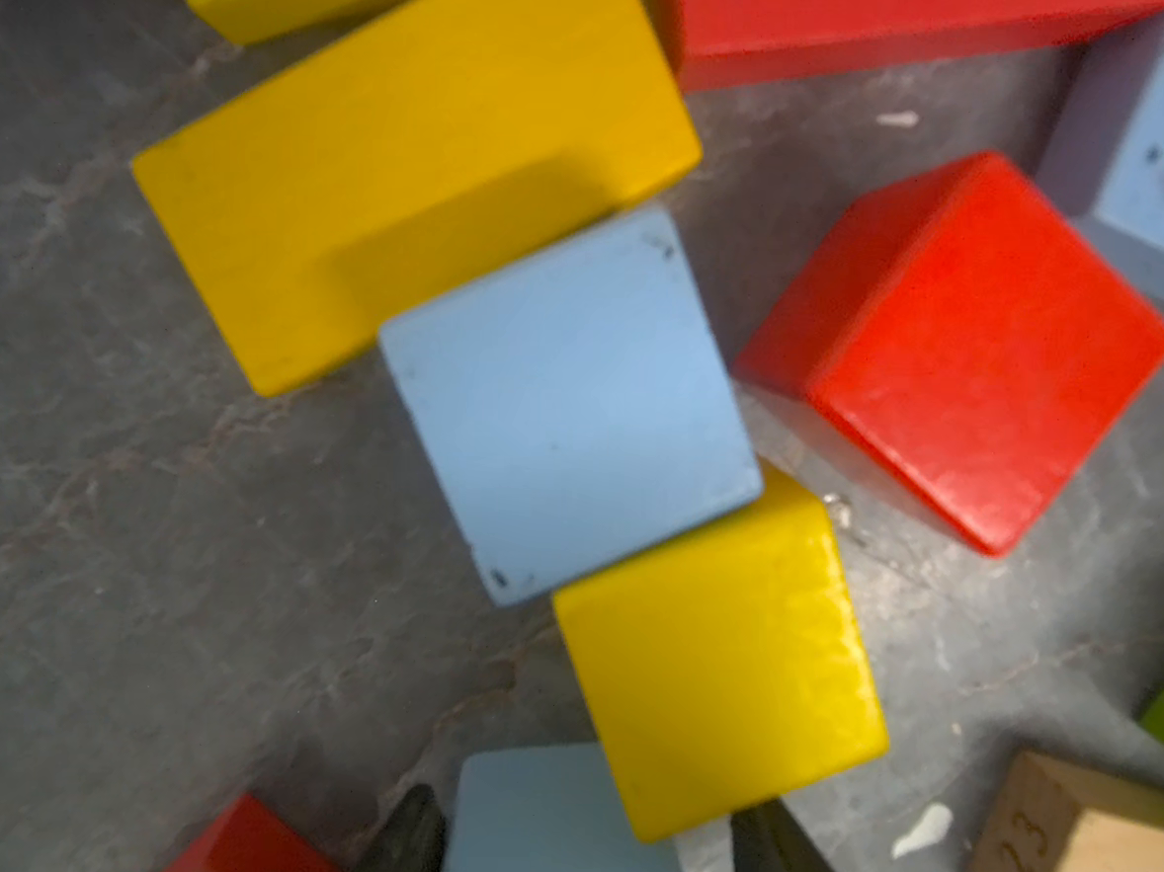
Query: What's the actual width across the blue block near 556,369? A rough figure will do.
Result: 30 millimetres
